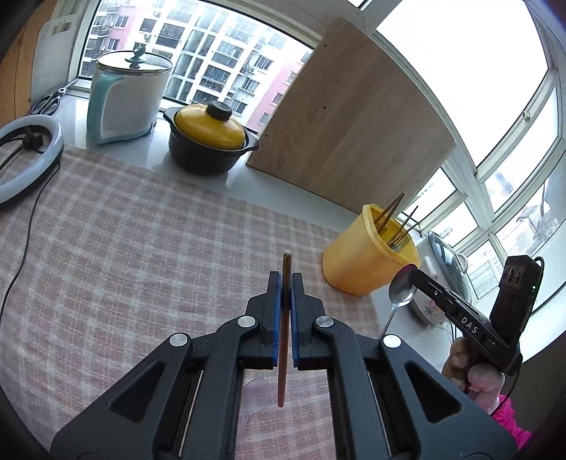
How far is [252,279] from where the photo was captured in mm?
315

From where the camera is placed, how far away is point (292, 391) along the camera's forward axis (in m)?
0.23

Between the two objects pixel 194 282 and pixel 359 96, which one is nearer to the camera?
pixel 194 282

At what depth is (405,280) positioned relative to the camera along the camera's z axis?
8.49 inches

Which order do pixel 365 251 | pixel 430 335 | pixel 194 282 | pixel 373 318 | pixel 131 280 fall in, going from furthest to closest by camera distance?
pixel 430 335 → pixel 373 318 → pixel 365 251 → pixel 194 282 → pixel 131 280

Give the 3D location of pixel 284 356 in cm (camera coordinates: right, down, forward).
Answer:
(0.1, 8.0, 11.6)

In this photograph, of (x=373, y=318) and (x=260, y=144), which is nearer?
(x=373, y=318)

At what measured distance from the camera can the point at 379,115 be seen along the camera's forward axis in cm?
44.8

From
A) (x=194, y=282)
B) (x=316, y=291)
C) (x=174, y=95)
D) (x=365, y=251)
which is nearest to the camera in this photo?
(x=194, y=282)

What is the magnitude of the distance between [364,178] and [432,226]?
68.1 centimetres

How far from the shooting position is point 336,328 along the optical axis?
0.232 ft

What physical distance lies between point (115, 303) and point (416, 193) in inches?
32.62

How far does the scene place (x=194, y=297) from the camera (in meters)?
0.25

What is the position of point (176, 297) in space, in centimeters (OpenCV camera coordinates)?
(-13.1, 8.9, 23.4)

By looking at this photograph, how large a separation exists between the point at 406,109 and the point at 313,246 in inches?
16.75

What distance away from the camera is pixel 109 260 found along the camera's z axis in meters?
0.20

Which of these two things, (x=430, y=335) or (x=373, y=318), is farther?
(x=430, y=335)

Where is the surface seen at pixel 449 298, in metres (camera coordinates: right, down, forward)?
(0.162, 0.072, 0.158)

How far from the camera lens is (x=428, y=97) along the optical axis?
1.564ft

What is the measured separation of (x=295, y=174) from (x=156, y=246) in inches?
14.81

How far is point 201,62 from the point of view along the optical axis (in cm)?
39.8

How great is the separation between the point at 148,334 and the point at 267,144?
0.43m

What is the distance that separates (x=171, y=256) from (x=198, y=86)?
44.4cm
